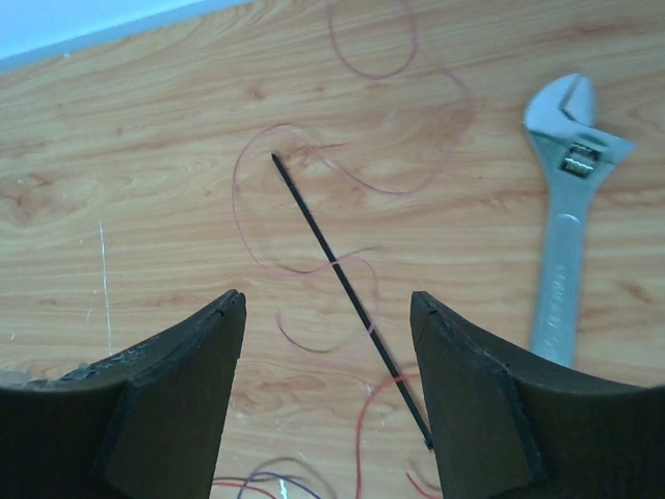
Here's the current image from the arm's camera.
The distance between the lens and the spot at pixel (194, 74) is 367 millimetres.
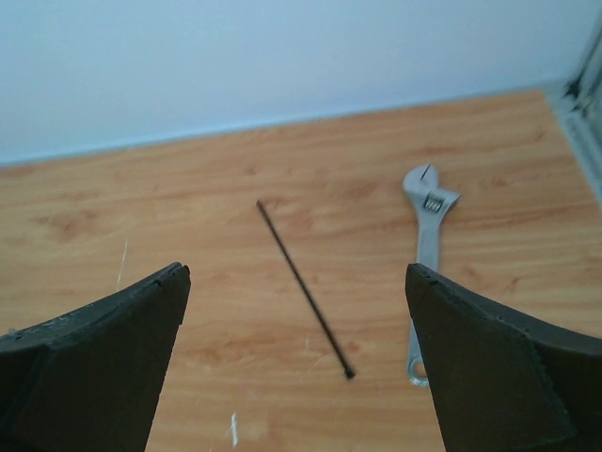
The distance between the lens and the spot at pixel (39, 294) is 482 millimetres.
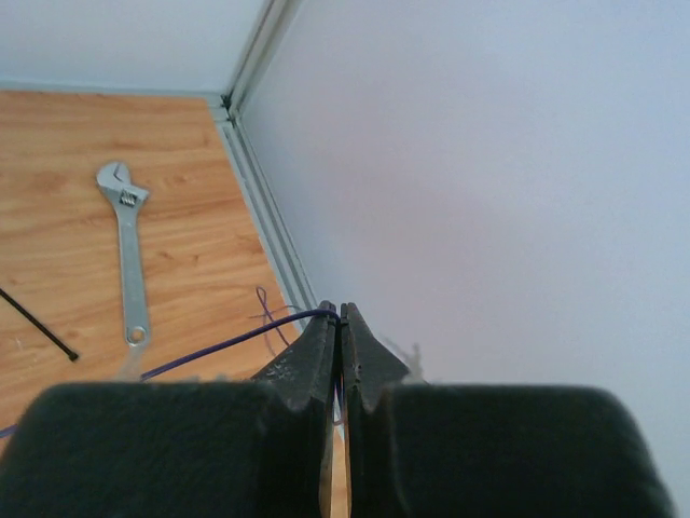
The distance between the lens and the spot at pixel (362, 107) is 528 millimetres.
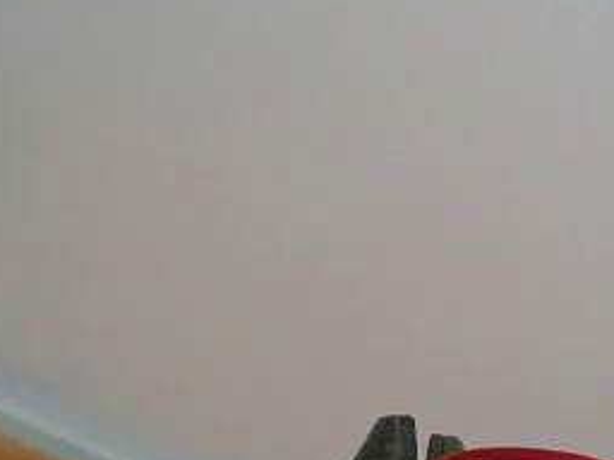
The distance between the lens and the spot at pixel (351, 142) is 513 millimetres.
